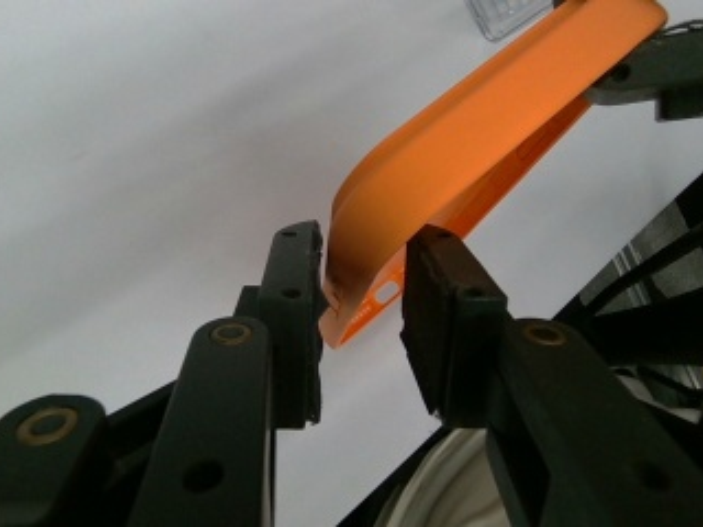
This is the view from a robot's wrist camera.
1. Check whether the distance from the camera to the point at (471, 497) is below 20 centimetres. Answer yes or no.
No
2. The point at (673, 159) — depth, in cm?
35.2 centimetres
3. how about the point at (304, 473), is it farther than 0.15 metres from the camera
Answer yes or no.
Yes
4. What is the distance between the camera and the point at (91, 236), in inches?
7.4 inches
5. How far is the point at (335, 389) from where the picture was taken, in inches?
8.9 inches
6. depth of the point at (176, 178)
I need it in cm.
20.3 centimetres
